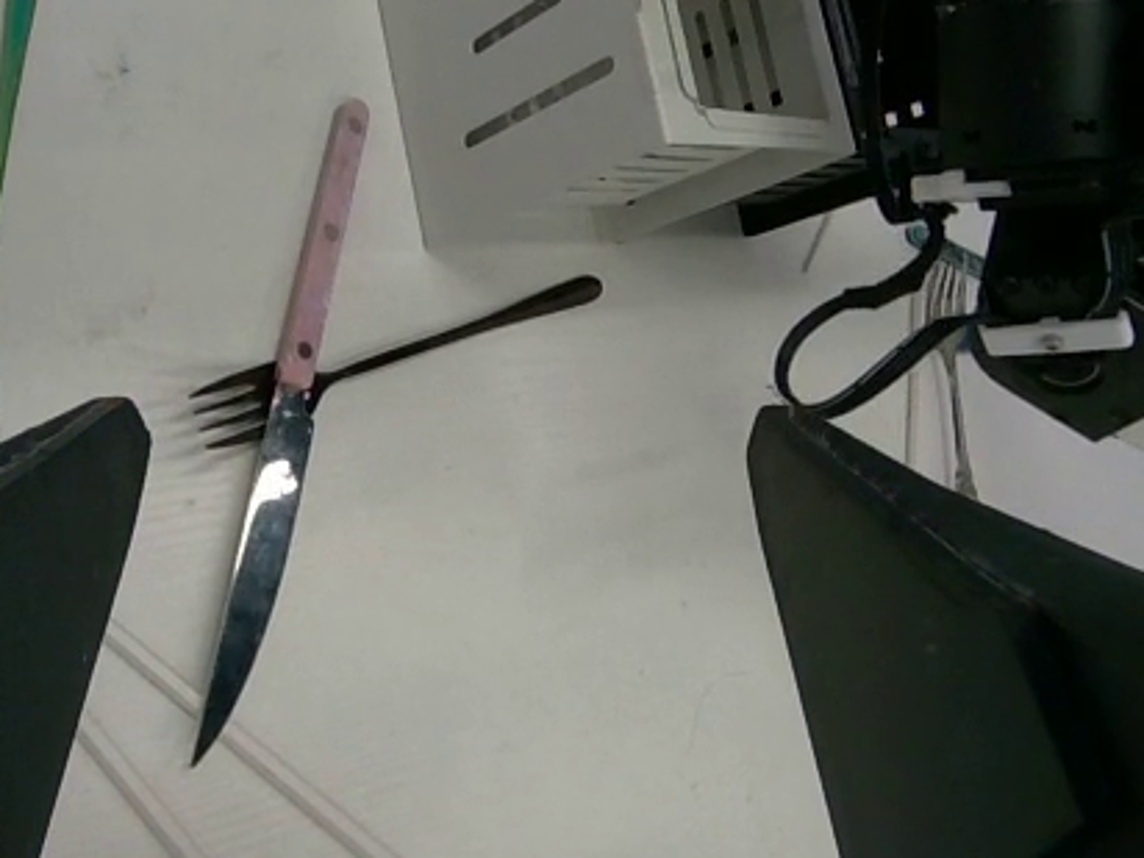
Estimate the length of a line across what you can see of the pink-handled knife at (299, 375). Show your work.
Physical size ~ 22.1 cm
Edges: (226, 723), (357, 101)
Apparent size = sqrt((357 - 226)**2 + (723 - 101)**2) = 636 px
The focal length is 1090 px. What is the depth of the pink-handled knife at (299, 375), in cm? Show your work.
Depth = focal length * physical size / apparent size = 1090 * 22.1 / 636 = 37.9 cm
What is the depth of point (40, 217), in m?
0.332
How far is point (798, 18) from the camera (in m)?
0.396
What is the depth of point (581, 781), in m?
0.413
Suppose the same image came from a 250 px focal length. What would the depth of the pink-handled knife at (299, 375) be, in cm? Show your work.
Depth = focal length * physical size / apparent size = 250 * 22.1 / 636 = 8.7 cm
